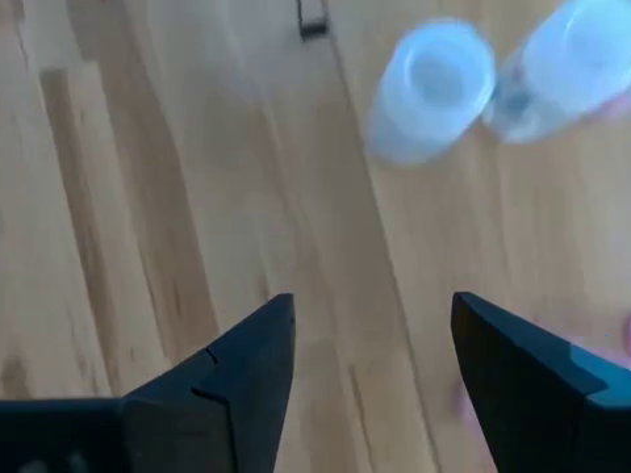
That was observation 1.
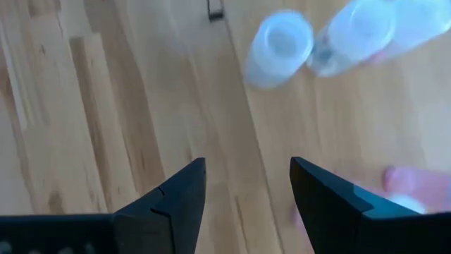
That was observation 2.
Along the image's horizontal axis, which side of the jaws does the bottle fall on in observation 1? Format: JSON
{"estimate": "right"}

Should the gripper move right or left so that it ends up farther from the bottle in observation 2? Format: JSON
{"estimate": "left"}

